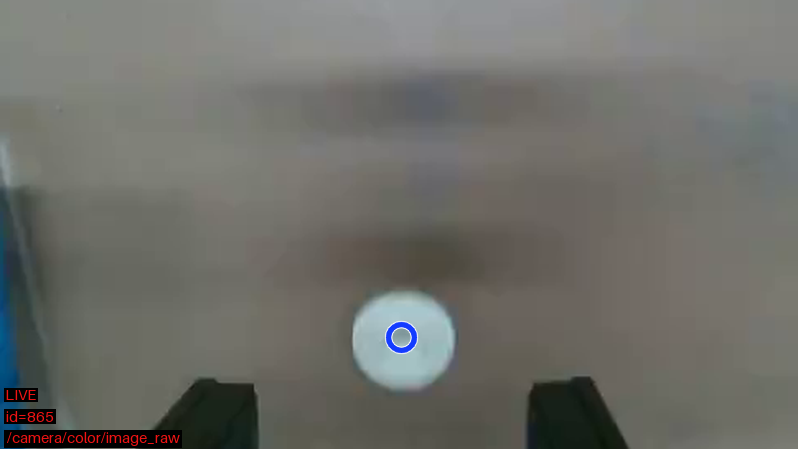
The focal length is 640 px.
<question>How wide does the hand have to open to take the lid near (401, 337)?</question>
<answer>Around 6.1 cm.</answer>
